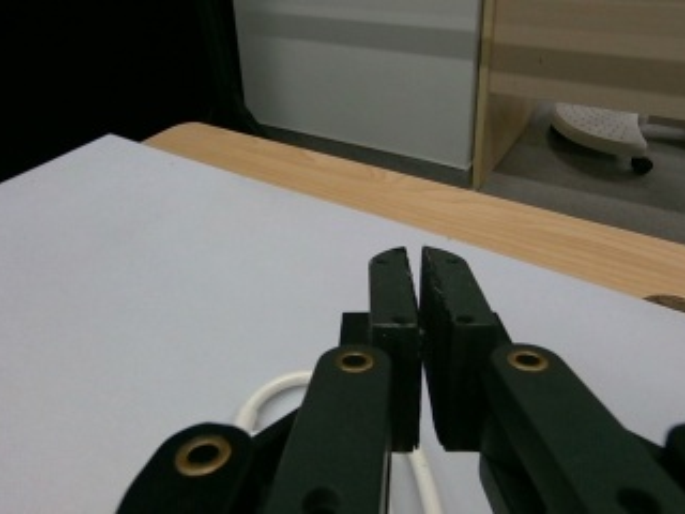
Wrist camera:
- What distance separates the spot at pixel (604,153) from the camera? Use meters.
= 1.612
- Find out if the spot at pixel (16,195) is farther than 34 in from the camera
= No.
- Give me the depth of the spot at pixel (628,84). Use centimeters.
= 111.0
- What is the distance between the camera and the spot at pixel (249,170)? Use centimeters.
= 47.1
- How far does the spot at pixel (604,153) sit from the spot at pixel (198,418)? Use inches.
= 69.8
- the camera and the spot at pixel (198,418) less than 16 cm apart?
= No.
